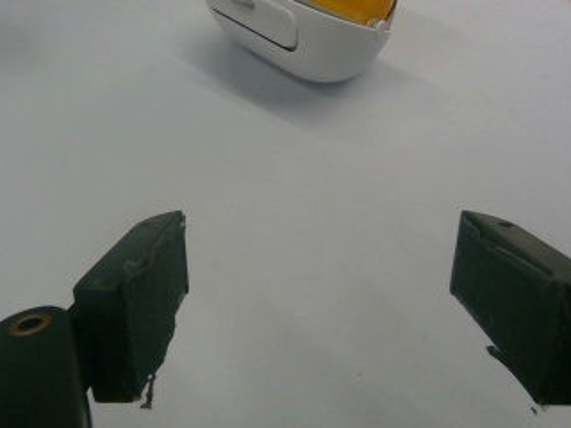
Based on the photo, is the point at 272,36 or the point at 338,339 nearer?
the point at 338,339

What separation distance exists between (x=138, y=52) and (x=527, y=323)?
29.7 centimetres

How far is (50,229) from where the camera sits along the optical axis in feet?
0.669

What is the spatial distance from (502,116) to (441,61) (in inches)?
2.43

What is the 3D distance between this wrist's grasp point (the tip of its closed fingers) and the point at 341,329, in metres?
0.072

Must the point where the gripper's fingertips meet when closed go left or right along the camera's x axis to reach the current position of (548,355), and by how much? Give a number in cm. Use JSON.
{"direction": "right", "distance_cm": 3.9}

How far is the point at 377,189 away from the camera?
0.210 metres

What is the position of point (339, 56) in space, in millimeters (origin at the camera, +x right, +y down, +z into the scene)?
(31, -89, 217)

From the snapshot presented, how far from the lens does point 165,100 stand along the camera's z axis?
0.255 m

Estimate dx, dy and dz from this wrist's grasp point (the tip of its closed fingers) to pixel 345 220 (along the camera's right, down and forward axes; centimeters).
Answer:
(2.2, -0.5, 8.8)

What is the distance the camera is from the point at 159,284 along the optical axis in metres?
0.083

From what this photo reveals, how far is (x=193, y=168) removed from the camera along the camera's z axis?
0.222 meters

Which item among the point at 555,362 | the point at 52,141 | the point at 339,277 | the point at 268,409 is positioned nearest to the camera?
the point at 555,362

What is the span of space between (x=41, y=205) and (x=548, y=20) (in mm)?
375

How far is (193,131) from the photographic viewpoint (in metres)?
0.238

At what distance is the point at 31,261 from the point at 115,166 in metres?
0.067

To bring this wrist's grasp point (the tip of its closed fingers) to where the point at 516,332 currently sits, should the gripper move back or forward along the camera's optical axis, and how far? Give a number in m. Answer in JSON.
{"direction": "back", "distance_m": 0.035}

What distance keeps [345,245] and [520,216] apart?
0.303 ft

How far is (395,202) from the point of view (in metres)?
0.205

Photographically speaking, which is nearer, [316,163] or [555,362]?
[555,362]

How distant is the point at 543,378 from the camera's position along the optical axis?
0.234 feet

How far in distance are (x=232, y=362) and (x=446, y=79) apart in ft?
0.735

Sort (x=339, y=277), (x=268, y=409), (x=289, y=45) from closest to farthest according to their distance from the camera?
(x=268, y=409) < (x=339, y=277) < (x=289, y=45)

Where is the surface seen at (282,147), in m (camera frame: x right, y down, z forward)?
(-0.002, -0.039, 0.228)

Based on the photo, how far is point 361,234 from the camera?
0.639 feet

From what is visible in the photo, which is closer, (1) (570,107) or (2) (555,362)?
(2) (555,362)

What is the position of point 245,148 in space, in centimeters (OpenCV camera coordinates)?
(-2.4, -3.8, 22.9)
